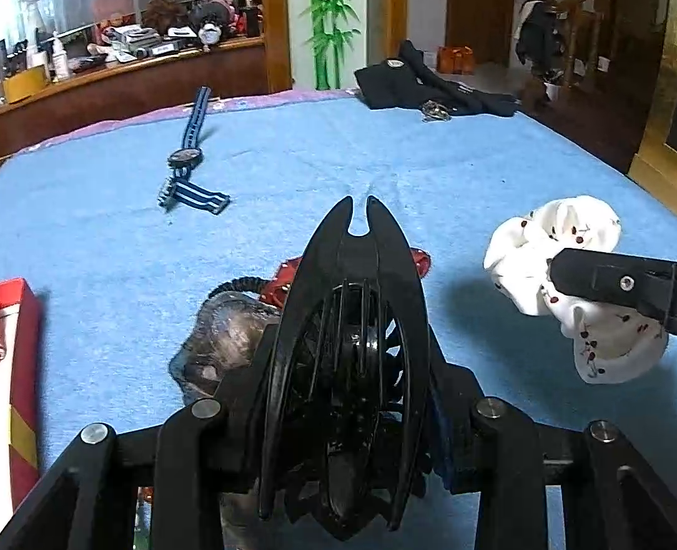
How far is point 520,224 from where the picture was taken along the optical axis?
0.163m

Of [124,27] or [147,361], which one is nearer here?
[147,361]

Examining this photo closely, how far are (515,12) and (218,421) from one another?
505.4cm

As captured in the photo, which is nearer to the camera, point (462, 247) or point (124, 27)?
point (462, 247)

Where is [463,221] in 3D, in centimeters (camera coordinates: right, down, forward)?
(10.4, -4.4, 30.6)

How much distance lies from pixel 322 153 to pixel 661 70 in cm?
181.4

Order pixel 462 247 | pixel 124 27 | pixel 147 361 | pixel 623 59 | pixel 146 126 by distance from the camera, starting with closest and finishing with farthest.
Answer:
pixel 147 361 < pixel 462 247 < pixel 146 126 < pixel 124 27 < pixel 623 59

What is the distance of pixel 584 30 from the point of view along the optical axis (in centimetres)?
203.6

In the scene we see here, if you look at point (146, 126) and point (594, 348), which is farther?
point (146, 126)

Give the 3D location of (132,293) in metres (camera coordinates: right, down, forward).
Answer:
(-0.148, 0.016, 0.247)

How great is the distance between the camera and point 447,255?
275mm

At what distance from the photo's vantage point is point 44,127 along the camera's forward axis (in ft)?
1.910

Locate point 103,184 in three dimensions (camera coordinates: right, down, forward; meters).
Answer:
(-0.270, -0.096, 0.370)

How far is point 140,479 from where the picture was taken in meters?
0.068

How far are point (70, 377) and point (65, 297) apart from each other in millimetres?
81

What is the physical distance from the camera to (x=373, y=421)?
9.2 cm

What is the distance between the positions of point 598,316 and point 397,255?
8.3cm

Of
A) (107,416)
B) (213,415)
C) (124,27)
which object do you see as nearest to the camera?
(213,415)

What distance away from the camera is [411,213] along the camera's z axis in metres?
0.317

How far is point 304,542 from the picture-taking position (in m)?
0.135

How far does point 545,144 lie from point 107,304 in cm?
51.7

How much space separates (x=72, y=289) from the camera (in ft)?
0.812

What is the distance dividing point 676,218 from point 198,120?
0.578 meters
